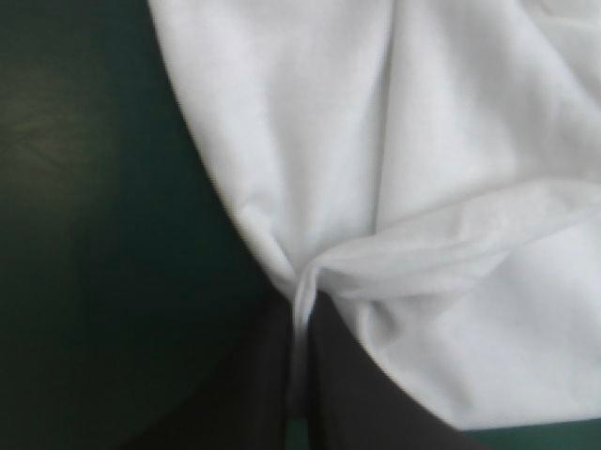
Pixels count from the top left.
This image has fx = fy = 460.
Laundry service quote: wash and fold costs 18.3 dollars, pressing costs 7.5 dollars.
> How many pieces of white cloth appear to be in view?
One
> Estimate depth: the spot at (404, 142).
~4.3 inches
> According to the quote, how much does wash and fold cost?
18.3 dollars
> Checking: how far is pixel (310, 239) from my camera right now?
~4.3 inches
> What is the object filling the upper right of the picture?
White cloth
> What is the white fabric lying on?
A dark green surface
